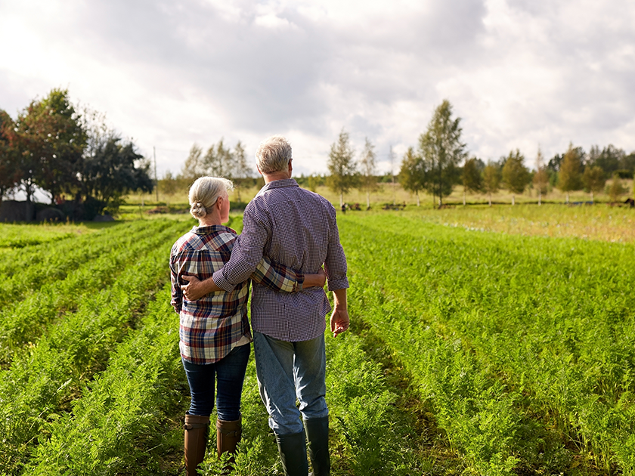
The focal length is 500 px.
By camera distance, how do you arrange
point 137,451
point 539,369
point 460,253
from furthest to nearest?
point 460,253
point 539,369
point 137,451

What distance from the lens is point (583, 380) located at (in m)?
4.49

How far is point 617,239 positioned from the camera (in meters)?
17.3

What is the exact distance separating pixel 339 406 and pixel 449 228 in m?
21.9

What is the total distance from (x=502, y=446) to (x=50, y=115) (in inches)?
1378

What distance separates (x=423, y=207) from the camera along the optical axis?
1793 inches

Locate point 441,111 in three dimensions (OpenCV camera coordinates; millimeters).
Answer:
(11415, -11886, 48976)

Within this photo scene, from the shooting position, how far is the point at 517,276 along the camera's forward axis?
964 centimetres

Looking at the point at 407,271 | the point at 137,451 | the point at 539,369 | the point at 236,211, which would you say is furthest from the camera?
the point at 236,211

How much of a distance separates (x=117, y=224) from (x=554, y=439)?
92.9 feet

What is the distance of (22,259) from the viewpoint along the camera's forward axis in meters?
11.5

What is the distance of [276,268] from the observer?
2.81 meters

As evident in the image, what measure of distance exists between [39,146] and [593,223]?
101 feet

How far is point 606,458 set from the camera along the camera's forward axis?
380 centimetres

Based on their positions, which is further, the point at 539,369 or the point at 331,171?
the point at 331,171

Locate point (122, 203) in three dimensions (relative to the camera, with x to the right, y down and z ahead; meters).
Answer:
(-13.88, -2.46, 34.24)

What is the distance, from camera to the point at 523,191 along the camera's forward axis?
5034cm

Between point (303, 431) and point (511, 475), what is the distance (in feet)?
4.94

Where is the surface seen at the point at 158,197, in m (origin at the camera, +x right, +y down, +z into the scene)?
(-18.86, -4.80, 57.37)

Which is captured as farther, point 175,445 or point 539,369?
point 539,369

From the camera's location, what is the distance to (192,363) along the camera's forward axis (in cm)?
291

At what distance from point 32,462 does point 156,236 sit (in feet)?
52.8

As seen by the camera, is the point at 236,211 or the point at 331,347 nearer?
the point at 331,347
